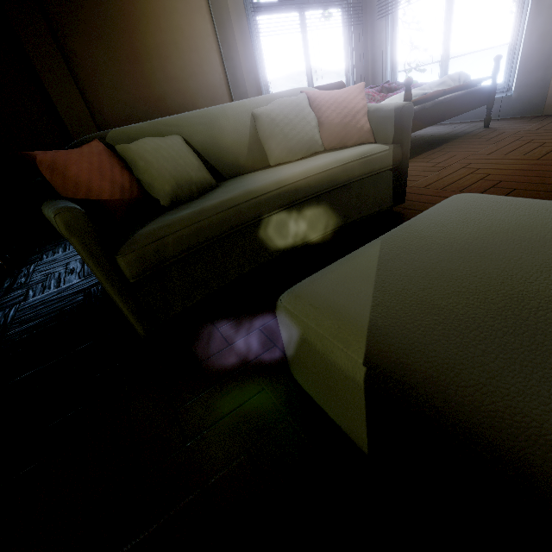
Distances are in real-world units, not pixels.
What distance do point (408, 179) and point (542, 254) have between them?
2.12m

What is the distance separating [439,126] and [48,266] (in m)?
5.58

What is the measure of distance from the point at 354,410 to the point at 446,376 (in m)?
0.23

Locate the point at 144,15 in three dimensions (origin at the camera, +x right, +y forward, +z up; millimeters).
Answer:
(-1545, 3242, 3055)

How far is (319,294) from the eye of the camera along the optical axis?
0.71 m

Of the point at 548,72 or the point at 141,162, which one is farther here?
the point at 548,72

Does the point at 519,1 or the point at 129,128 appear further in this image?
the point at 519,1

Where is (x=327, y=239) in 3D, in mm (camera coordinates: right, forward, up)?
(342, 1838, 244)

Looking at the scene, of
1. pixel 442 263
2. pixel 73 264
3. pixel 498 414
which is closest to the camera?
pixel 498 414

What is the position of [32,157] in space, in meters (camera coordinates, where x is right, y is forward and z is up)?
(-0.94, 1.06, 0.46)

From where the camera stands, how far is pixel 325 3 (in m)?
4.36

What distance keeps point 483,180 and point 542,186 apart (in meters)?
0.37

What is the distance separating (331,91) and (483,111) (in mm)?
3676

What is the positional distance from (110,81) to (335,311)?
413 cm

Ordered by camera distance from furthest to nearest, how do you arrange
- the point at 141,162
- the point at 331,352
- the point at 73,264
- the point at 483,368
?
the point at 73,264, the point at 141,162, the point at 331,352, the point at 483,368

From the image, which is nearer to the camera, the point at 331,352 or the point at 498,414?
the point at 498,414

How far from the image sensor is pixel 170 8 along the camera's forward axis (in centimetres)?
334

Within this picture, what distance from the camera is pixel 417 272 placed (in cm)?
70

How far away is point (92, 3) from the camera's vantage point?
2.98m

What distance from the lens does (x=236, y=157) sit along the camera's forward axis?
1.75 metres

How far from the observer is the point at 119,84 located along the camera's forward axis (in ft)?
10.9

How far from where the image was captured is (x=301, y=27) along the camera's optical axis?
403 cm

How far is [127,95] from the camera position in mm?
3402
